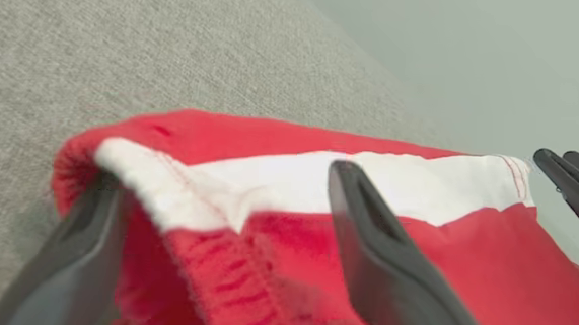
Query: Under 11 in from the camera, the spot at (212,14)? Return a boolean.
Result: true
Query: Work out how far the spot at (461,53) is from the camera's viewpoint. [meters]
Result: That's 0.697 m.
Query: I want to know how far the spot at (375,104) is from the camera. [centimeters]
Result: It's 29.3 cm away.
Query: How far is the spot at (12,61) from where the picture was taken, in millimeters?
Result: It's 125 mm away.
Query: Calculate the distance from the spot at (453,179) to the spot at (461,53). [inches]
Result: roughly 19.1 in
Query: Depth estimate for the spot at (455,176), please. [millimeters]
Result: Around 266 mm.
